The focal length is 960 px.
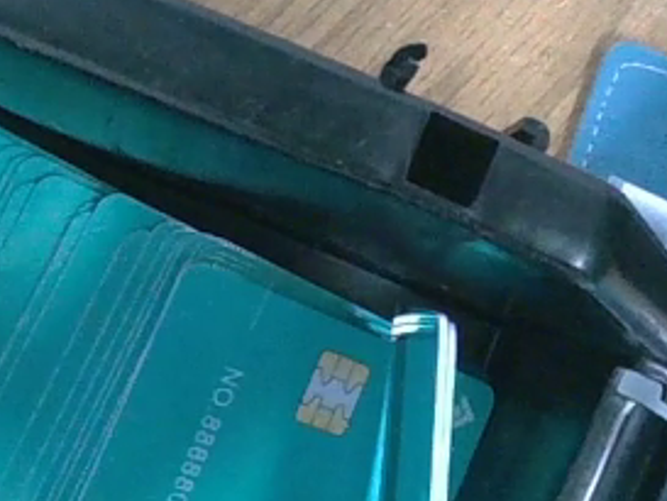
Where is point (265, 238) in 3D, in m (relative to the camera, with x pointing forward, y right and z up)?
(0.144, -0.010, 0.002)

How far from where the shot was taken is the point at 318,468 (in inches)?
4.98

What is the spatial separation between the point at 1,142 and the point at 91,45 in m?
0.05

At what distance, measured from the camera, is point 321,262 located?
0.471 feet

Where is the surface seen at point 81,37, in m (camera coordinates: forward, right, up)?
(0.085, -0.022, 0.018)

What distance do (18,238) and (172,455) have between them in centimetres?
3.4

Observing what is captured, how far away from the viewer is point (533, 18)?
0.17 meters

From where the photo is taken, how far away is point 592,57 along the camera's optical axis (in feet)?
0.55

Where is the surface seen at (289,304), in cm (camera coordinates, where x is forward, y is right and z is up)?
(12.8, -0.6, -0.7)

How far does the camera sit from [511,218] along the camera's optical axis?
0.282 feet

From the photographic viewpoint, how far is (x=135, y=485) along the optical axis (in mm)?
126

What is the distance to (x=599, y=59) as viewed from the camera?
169mm

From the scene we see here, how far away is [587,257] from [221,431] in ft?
0.20

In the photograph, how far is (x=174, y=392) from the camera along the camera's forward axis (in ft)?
0.42

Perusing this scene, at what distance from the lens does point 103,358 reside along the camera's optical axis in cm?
12.7

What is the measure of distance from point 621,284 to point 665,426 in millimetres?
23

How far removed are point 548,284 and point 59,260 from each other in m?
0.07
